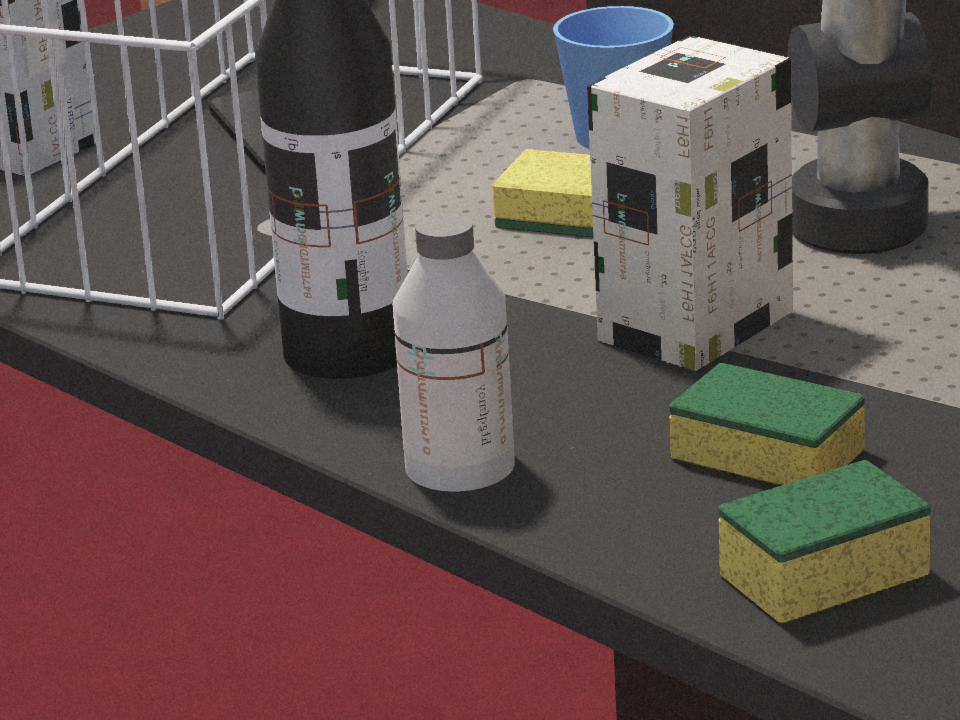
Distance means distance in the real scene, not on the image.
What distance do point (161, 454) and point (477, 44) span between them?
5.346 ft

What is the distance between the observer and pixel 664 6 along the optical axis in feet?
8.49

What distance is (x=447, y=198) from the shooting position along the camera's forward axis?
1.91 metres

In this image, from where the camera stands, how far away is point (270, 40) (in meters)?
1.61

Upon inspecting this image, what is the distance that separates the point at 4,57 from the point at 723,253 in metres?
0.56

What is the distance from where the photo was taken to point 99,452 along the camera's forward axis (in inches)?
143.22

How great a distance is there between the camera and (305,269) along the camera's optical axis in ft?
5.42

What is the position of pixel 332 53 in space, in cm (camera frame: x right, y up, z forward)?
(-8.0, 16.7, 159.5)

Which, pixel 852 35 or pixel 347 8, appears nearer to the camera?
pixel 347 8

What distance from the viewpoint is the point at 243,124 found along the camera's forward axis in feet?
6.64

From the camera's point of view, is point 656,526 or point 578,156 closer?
point 656,526

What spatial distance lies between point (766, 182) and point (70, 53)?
0.56 m

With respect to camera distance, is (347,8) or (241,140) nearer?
(347,8)

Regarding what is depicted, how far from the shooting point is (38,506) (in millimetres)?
3520

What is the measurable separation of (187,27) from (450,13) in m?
0.19

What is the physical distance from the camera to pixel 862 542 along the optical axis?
141.3 cm

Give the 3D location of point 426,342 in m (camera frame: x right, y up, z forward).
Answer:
(-0.028, 0.009, 1.513)
